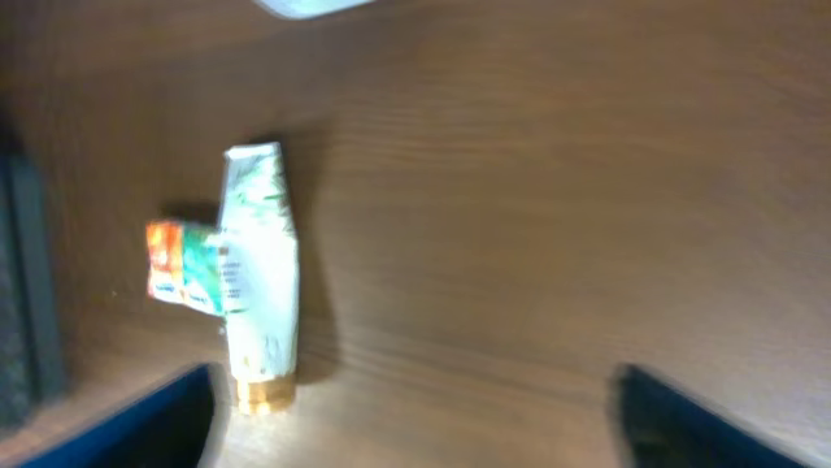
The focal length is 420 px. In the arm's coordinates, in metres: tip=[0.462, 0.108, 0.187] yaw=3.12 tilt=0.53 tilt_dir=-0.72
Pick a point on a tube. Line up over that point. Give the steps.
Tube: pixel (257, 251)
Going straight down, the gripper lands at: (538, 261)
Error right in the image ≈ -0.207 m
Error up in the image ≈ -0.002 m
Image right, in the arm's axes = (cos(yaw), sin(yaw)) = (cos(3.12), sin(3.12)) = (-1.000, 0.022)
Image up, in the arm's axes = (-sin(yaw), cos(yaw)) = (-0.022, -1.000)
Move = error right · image right + error up · image up = -0.207 · (-1.000, 0.022) + (-0.002) · (-0.022, -1.000) = (0.207, -0.003) m
New position = tip + move = (0.462, 0.108) + (0.207, -0.003) = (0.669, 0.105) m
Length of the move = √(0.207² + (-0.003)²) = 0.207 m
Lined up to begin with (within 0.02 m)? 0.207 ≥ 0.02, so no
